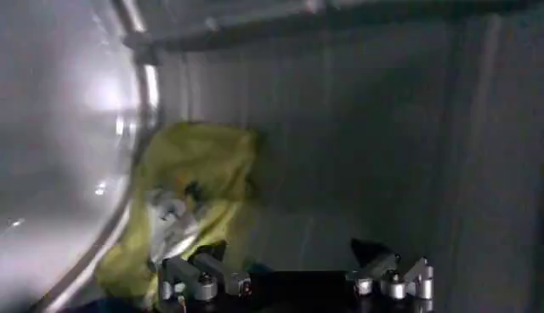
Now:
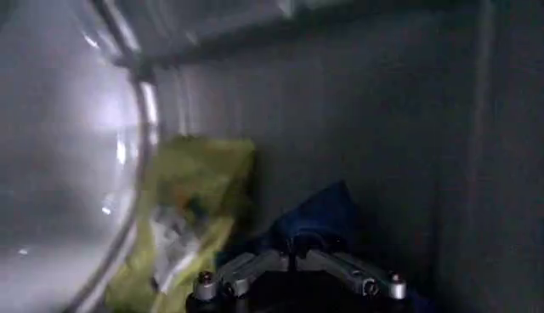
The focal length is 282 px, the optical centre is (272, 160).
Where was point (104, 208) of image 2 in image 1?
[97, 189]
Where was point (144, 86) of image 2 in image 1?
[148, 69]
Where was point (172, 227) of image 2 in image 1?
[170, 210]
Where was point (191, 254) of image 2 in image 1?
[191, 238]
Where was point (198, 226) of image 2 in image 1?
[198, 211]
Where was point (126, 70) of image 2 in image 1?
[130, 51]
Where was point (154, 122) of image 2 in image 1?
[154, 106]
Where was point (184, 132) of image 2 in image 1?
[184, 118]
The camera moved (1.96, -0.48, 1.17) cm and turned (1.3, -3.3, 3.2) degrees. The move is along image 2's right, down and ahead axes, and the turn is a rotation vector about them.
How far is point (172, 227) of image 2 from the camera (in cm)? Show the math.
Match in image 1: (170, 210)
Lens distortion: small
Corrected for the turn = (170, 210) rotated by (-1.3, 3.3, -3.2) degrees = (191, 221)
Shift in x = 191 - 172 = 19 px
Pixels from centre = 191 - 272 = -81 px
Depth = (focal length · move right - pixels from centre · move ahead) / shift = (282 · 1.96 - (-81) · 1.17) / 19 = (552.72 - (-94.77)) / 19 = 647.49 / 19 = 34.1 cm
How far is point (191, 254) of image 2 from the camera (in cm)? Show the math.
Match in image 1: (191, 238)
Lens distortion: small
Corrected for the turn = (191, 238) rotated by (-1.3, 3.3, -3.2) degrees = (212, 248)
Shift in x = 212 - 191 = 21 px
Pixels from centre = 212 - 272 = -60 px
Depth = (focal length · move right - pixels from centre · move ahead) / shift = (282 · 1.96 - (-60) · 1.17) / 21 = (552.72 - (-70.2)) / 21 = 622.92 / 21 = 29.7 cm
